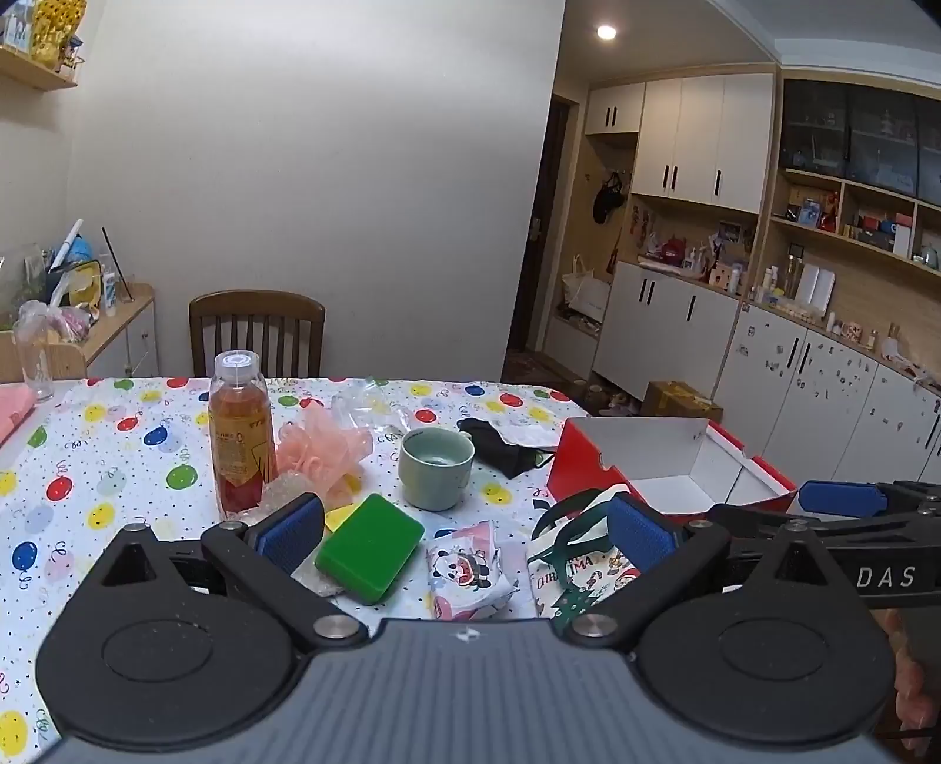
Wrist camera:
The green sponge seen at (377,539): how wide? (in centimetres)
7.1 cm

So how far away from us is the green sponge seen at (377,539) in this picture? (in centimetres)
41.0 cm

